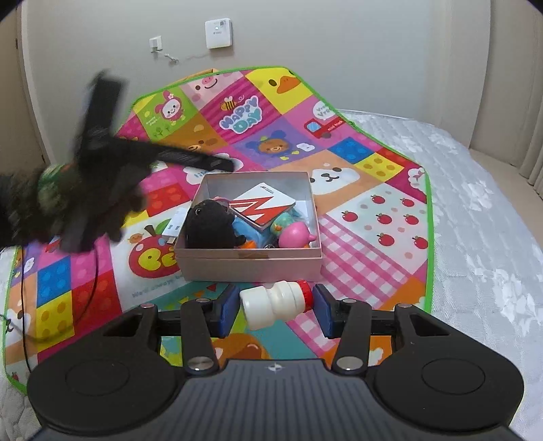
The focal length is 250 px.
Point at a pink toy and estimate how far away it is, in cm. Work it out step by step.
Pixel: (295, 236)
Endpoints: (280, 234), (311, 234)
Size in the image = 311 − 280 = 31 px
True size ≈ 4.5 cm
Depth = focal length × true size / size in the image = 250 × 4.5 / 31 = 36.3 cm
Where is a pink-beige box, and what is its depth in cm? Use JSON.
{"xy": [263, 265], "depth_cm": 33.3}
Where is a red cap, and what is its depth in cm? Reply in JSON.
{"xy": [308, 296], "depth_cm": 13.4}
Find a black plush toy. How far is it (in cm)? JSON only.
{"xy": [208, 224], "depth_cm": 33.5}
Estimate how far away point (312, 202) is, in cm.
40.2
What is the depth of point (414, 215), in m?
0.447
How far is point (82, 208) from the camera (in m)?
0.191
